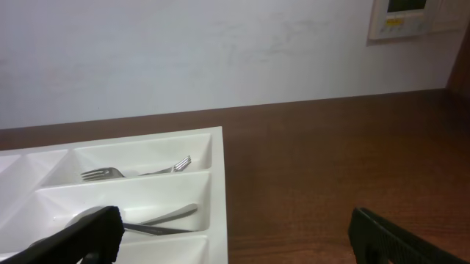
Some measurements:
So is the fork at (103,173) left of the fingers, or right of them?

left

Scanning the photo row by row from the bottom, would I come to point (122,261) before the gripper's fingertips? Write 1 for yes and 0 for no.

1

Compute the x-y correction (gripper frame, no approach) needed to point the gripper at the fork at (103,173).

left: 21.4 centimeters; down: 15.5 centimeters

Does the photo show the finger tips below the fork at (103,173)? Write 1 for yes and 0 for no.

1

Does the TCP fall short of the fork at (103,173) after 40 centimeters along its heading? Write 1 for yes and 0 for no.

0

